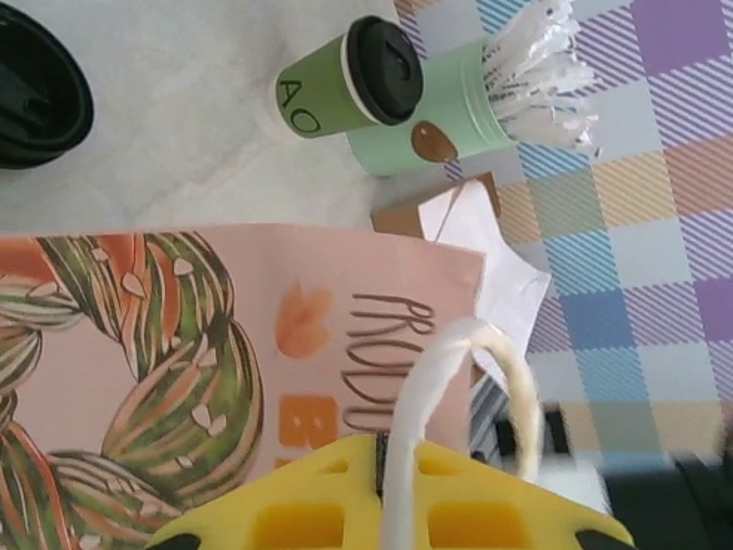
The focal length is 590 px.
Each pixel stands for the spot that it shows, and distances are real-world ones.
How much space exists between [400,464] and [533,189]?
2.506 feet

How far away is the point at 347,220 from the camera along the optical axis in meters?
0.58

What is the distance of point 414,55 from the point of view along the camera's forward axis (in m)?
0.48

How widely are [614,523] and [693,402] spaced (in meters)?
0.86

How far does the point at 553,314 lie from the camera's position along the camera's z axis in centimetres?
85.0

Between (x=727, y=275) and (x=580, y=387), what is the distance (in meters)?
0.27

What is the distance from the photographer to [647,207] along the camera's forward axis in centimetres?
72.8

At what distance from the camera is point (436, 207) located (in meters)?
0.65

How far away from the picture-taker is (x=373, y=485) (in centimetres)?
7.5

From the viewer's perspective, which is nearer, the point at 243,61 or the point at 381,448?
the point at 381,448

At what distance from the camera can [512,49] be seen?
488mm

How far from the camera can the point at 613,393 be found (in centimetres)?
85.1

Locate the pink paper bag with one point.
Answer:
[137,364]

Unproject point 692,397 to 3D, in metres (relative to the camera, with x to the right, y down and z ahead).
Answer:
(0.448, 0.169, 0.796)

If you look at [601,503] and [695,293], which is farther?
[695,293]

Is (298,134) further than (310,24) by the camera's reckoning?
No

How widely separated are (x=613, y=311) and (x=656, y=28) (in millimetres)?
368

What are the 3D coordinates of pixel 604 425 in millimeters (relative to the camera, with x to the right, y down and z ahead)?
(359, 227, 880)
